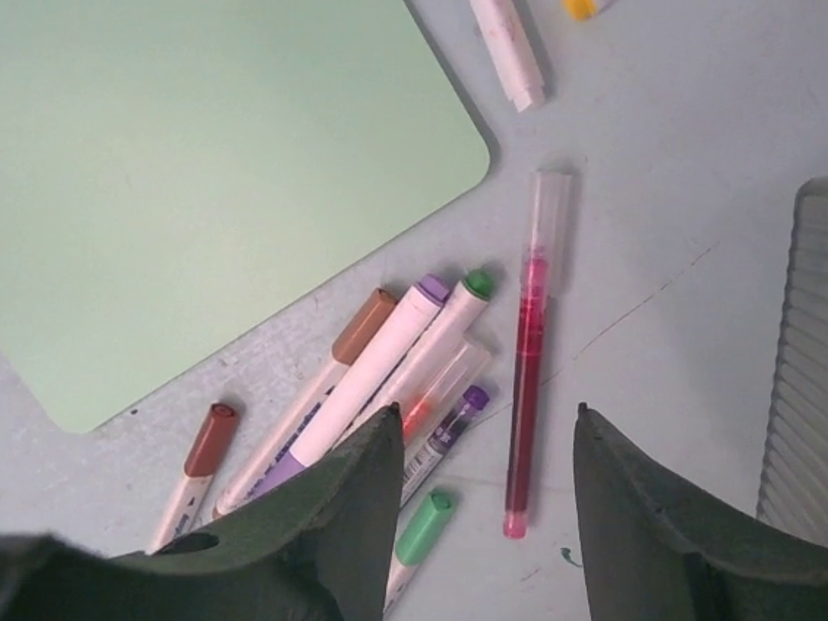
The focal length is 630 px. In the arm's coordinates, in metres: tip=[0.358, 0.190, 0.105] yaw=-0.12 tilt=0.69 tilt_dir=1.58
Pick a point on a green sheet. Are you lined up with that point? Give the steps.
Green sheet: at (149, 157)
Going straight down, the gripper lands at: (513, 345)
Offset right in the picture: about -0.138 m
Offset up in the picture: about 0.069 m
Picture right, in the arm's axes = (cos(yaw), sin(yaw)) = (cos(-0.12), sin(-0.12)) = (0.993, -0.120)
Picture up, in the arm's axes = (-sin(yaw), cos(yaw)) = (0.120, 0.993)
Move = offset right * picture right + offset up * picture up = -0.138 * (0.993, -0.120) + 0.069 * (0.120, 0.993) = (-0.129, 0.085) m
Goal = tip + move = (0.358, 0.190) + (-0.129, 0.085) = (0.229, 0.275) m
Distance to move = sqrt((-0.129)^2 + 0.085^2) = 0.154 m
Lined up (within 0.02 m)? 0.154 >= 0.02, so no
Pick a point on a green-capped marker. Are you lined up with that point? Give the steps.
Green-capped marker: at (435, 512)
Going straight down, the gripper lands at: (513, 345)
Offset right in the picture: about -0.031 m
Offset up in the picture: about -0.068 m
Picture right, in the arm's axes = (cos(yaw), sin(yaw)) = (cos(-0.12), sin(-0.12)) = (0.993, -0.120)
Picture up, in the arm's axes = (-sin(yaw), cos(yaw)) = (0.120, 0.993)
Move = offset right * picture right + offset up * picture up = -0.031 * (0.993, -0.120) + (-0.068) * (0.120, 0.993) = (-0.039, -0.064) m
Goal = tip + move = (0.358, 0.190) + (-0.039, -0.064) = (0.319, 0.126) m
Distance to move = sqrt((-0.039)^2 + (-0.064)^2) = 0.075 m
Lined up (within 0.02 m)? 0.075 >= 0.02, so no
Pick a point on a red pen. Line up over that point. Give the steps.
Red pen: at (550, 205)
Going straight down, the gripper lands at: (513, 345)
Offset right in the picture: about 0.012 m
Offset up in the picture: about 0.051 m
Picture right, in the arm's axes = (cos(yaw), sin(yaw)) = (cos(-0.12), sin(-0.12)) = (0.993, -0.120)
Picture up, in the arm's axes = (-sin(yaw), cos(yaw)) = (0.120, 0.993)
Move = offset right * picture right + offset up * picture up = 0.012 * (0.993, -0.120) + 0.051 * (0.120, 0.993) = (0.018, 0.049) m
Goal = tip + move = (0.358, 0.190) + (0.018, 0.049) = (0.376, 0.239) m
Distance to move = sqrt(0.018^2 + 0.049^2) = 0.052 m
Lined up already (within 0.02 m)? 0.052 >= 0.02, so no
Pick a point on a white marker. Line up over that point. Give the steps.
White marker: at (503, 34)
Going straight down, the gripper lands at: (513, 345)
Offset right in the picture: about -0.004 m
Offset up in the picture: about 0.105 m
Picture right, in the arm's axes = (cos(yaw), sin(yaw)) = (cos(-0.12), sin(-0.12)) = (0.993, -0.120)
Picture up, in the arm's axes = (-sin(yaw), cos(yaw)) = (0.120, 0.993)
Move = offset right * picture right + offset up * picture up = -0.004 * (0.993, -0.120) + 0.105 * (0.120, 0.993) = (0.009, 0.105) m
Goal = tip + move = (0.358, 0.190) + (0.009, 0.105) = (0.367, 0.295) m
Distance to move = sqrt(0.009^2 + 0.105^2) = 0.105 m
Lined up already (within 0.02 m)? 0.105 >= 0.02, so no
